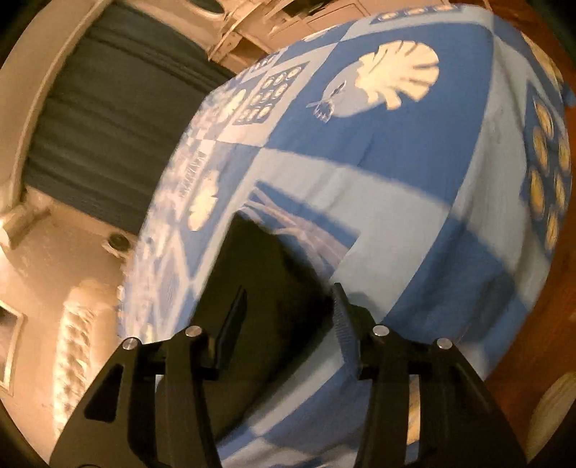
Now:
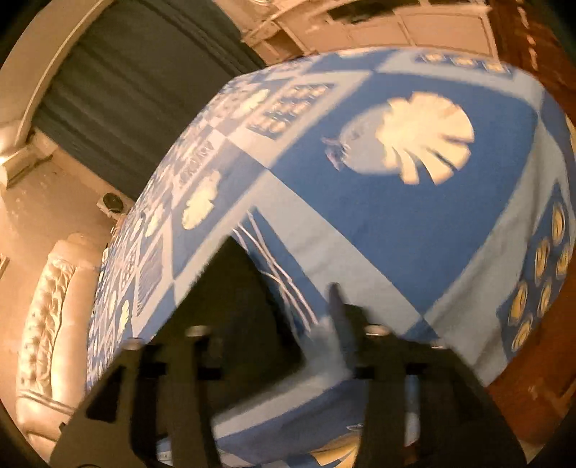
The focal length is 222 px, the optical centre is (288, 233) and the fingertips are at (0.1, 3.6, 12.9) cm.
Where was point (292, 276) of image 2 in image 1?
[310, 218]
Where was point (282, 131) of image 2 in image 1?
[268, 113]
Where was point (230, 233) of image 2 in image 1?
[236, 212]
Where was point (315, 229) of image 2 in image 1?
[322, 171]
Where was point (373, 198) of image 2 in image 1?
[366, 129]
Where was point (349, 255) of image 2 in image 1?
[361, 177]
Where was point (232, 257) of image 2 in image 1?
[242, 233]
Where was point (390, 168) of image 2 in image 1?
[373, 103]
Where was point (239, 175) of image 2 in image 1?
[236, 164]
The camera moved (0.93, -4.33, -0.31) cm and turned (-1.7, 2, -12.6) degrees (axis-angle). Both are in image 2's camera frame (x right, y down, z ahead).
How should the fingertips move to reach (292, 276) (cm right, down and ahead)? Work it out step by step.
Match in image 1: (310, 218)
Lens distortion: small
Corrected for the turn = (310, 218) rotated by (1.7, -2, 12.6) degrees = (306, 216)
Parallax in y = 216 − 276 = -60 px
Pixels from centre = 216 − 233 = -17 px
Depth = (focal length × move down − pixels from centre × move ahead) / parallax = (222 × (-4.33) − (-17) × (-0.31)) / (-60) = (-961.26 − 5.27) / (-60) = -966.53 / (-60) = 16.1 cm
Right of the camera = (x − centre x) × depth / focal length = (292 − 288) × 16.1 / 222 = 0.3 cm
Down from the camera = (y − centre y) × depth / focal length = (276 − 233) × 16.1 / 222 = 3.1 cm
From the fingertips = (right, down, depth) − fingertips = (0.3, 3.1, 16.1) − (0.1, 3.6, 12.9) = (0.2, -0.5, 3.2) cm
Between the fingers? no
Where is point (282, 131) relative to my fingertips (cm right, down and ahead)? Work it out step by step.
Match in image 1: (268, 113)
Lens distortion: too large to triangulate
Depth by eye ≈ 28.2 cm
Right of the camera ≈ -0.9 cm
Down from the camera ≈ -14.1 cm
From the fingertips = (right, down, depth) − fingertips = (-0.9, -14.1, 28.2) − (0.1, 3.6, 12.9) = (-1.0, -17.7, 15.3) cm
Between the fingers? no
